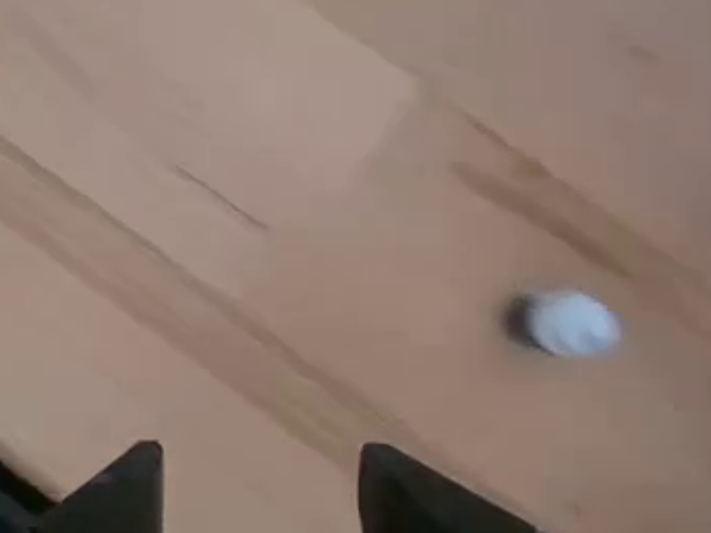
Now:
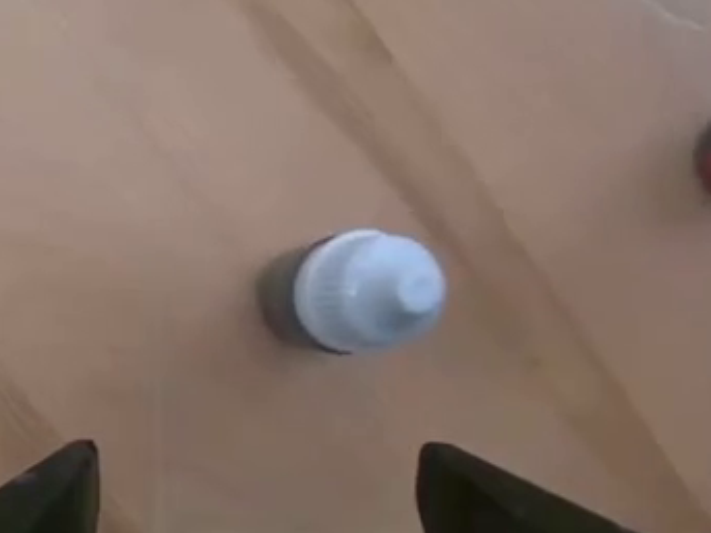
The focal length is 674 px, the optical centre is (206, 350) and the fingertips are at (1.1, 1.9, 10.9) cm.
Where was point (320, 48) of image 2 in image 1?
[506, 181]
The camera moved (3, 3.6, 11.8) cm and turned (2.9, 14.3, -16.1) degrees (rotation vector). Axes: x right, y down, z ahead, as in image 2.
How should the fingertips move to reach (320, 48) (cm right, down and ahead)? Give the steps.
Same point in image 1: (506, 181)
Lens distortion: small
Without the rotation = (506, 181) rotated by (-2.9, -14.3, 16.1) degrees = (348, 288)
Shift in y = 288 − 48 = 240 px
Pixels from centre = 288 − 350 = -62 px
Depth = (focal length × move down − pixels from centre × move ahead) ÷ shift = (674 × 3.6 − (-62) × 11.8) ÷ 240 = (2426.4 − (-731.6)) ÷ 240 = 3158 ÷ 240 = 13.2 cm
Right of the camera = (x − centre x) × depth ÷ focal length = (320 − 206) × 13.2 ÷ 674 = 2.2 cm
Down from the camera = (y − centre y) × depth ÷ focal length = (48 − 350) × 13.2 ÷ 674 = -5.9 cm
Offset = (right, down, depth) − fingertips = (2.2, -5.9, 13.2) − (1.1, 1.9, 10.9) = (1.1, -7.8, 2.3) cm
If I closed now, would that point be between the fingertips? no
